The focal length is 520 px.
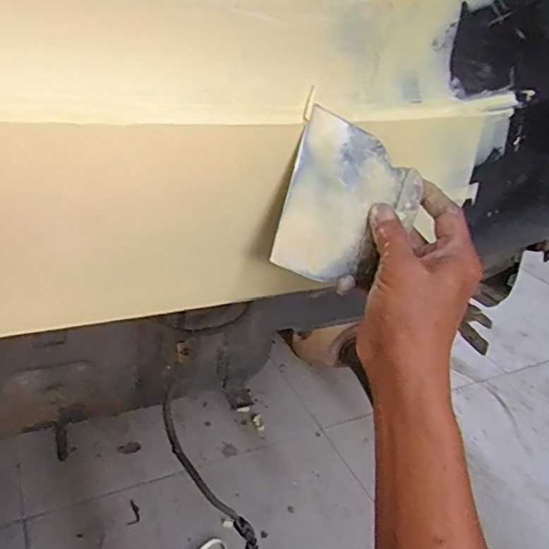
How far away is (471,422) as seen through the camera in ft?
3.794

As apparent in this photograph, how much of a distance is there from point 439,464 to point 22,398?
45.2 centimetres

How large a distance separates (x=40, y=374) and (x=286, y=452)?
633mm

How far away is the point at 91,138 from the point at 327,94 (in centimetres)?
15.0

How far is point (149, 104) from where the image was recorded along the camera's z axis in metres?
0.285

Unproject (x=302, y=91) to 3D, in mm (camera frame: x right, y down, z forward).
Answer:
(18, -115, 324)

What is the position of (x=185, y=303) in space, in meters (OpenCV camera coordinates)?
(-0.062, 0.020, 0.361)

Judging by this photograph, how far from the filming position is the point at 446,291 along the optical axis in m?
0.304

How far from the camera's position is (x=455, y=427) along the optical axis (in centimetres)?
29.1

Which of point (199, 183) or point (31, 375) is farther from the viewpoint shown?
point (31, 375)

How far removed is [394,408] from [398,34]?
0.788ft

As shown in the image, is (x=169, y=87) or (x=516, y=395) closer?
(x=169, y=87)

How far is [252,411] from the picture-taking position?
1134 mm

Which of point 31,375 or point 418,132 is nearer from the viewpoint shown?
point 418,132

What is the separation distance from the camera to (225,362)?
2.103 ft

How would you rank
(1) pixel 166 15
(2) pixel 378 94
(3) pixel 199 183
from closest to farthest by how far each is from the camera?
(1) pixel 166 15, (3) pixel 199 183, (2) pixel 378 94

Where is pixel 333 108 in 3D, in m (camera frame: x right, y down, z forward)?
(0.038, -0.108, 0.336)

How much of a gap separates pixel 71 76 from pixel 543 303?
1.711 m

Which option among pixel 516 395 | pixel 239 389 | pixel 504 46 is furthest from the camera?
pixel 516 395

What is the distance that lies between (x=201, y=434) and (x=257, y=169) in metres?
0.829

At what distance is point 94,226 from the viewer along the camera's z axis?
30.4 centimetres

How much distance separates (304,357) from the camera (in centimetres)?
79.8

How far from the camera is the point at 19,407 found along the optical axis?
0.559 metres
